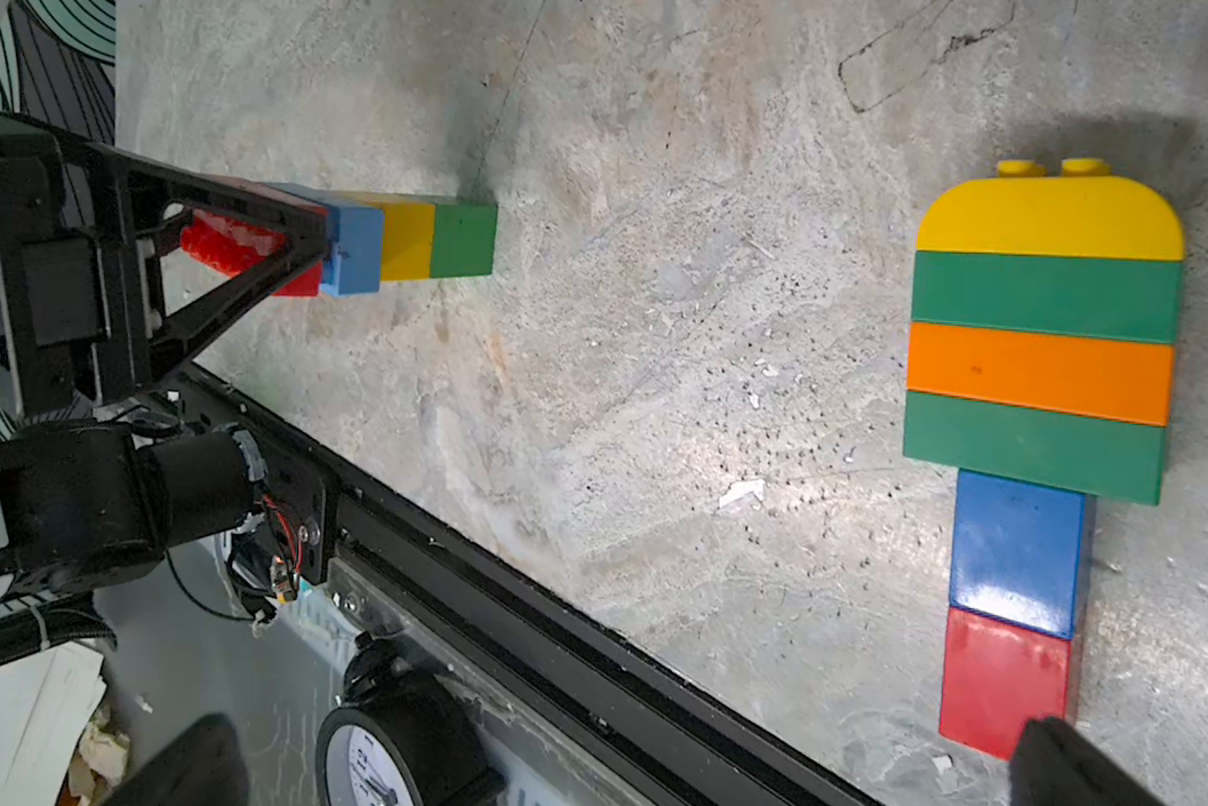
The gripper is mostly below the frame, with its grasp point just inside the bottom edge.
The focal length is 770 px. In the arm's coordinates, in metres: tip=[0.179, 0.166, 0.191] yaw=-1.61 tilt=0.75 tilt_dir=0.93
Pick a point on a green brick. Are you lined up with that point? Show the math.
Green brick: pixel (1013, 441)
Spot straight below the gripper: (959, 487)
Gap right in the image ≈ 0.013 m
Gap up in the image ≈ 0.015 m
Image right, in the arm's axes = (cos(yaw), sin(yaw)) = (cos(-1.61), sin(-1.61)) = (-0.039, -0.999)
Image up, in the arm's axes = (-sin(yaw), cos(yaw)) = (0.999, -0.039)
Move = gap right · image right + gap up · image up = 0.013 · (-0.039, -0.999) + 0.015 · (0.999, -0.039) = (0.014, -0.014) m
Goal = tip + move = (0.179, 0.166) + (0.014, -0.014) = (0.193, 0.152) m
Length of the move = √(0.014² + (-0.014)²) = 0.01980 m
Lined up (within 0.02 m)? 0.01980 < 0.02, so yes
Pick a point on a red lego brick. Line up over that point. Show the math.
Red lego brick: pixel (1005, 675)
Spot straight below the gripper: (959, 487)
Gap right in the image ≈ 0.014 m
Gap up in the image ≈ -0.047 m
Image right, in the arm's axes = (cos(yaw), sin(yaw)) = (cos(-1.61), sin(-1.61)) = (-0.039, -0.999)
Image up, in the arm's axes = (-sin(yaw), cos(yaw)) = (0.999, -0.039)
Move = gap right · image right + gap up · image up = 0.014 · (-0.039, -0.999) + (-0.047) · (0.999, -0.039) = (-0.047, -0.012) m
Goal = tip + move = (0.179, 0.166) + (-0.047, -0.012) = (0.132, 0.154) m
Length of the move = √((-0.047)² + (-0.012)²) = 0.049 m
Already lined up (within 0.02 m)? 0.049 ≥ 0.02, so no
